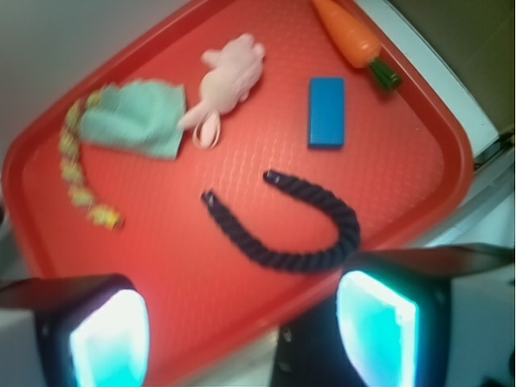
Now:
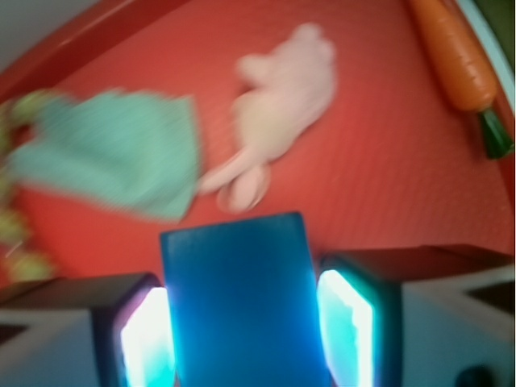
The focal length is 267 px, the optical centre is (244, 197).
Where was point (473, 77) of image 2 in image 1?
[358, 41]
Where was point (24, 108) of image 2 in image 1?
[89, 99]
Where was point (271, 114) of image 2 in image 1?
[217, 79]
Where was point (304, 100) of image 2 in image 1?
[237, 70]
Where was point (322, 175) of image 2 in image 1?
[267, 124]
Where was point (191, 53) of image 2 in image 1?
[183, 62]
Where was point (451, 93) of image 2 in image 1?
[349, 57]
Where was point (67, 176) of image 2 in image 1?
[109, 126]
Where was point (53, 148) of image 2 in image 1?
[103, 112]
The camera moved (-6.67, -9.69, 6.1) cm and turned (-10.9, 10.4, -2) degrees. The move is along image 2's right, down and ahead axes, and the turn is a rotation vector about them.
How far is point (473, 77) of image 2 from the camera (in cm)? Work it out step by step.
In image 1: (358, 41)
Lens distortion: too large to triangulate
Estimated depth ~ 13.5 cm
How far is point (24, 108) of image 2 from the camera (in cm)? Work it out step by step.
In image 1: (89, 99)
Lens distortion: too large to triangulate
Estimated depth ~ 14.0 cm
